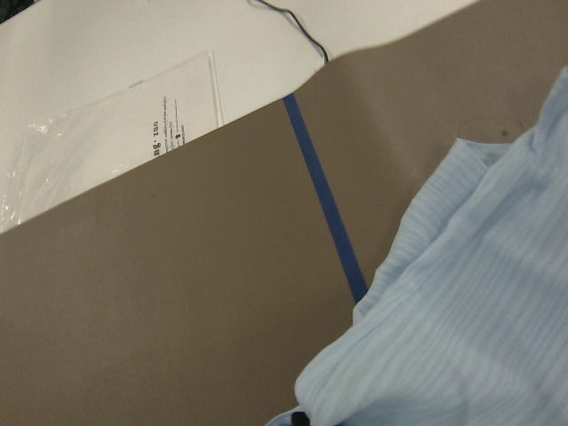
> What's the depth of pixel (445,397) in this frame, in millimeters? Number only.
213
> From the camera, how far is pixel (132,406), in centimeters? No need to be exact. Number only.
27
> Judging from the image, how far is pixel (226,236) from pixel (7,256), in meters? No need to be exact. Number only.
0.23
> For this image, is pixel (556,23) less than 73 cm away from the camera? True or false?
True
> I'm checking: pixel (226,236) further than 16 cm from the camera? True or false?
True
